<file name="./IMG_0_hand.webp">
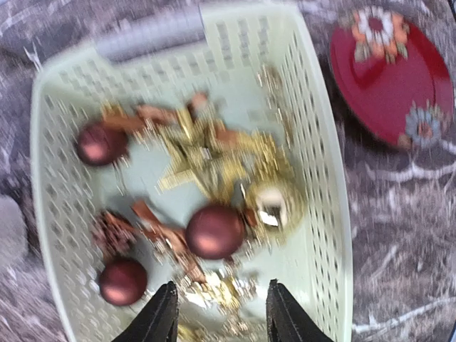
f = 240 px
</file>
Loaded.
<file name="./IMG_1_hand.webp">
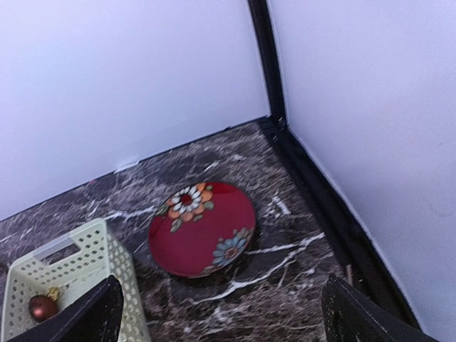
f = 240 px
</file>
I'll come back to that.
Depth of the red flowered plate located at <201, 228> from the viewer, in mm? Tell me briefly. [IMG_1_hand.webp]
About 337 mm.

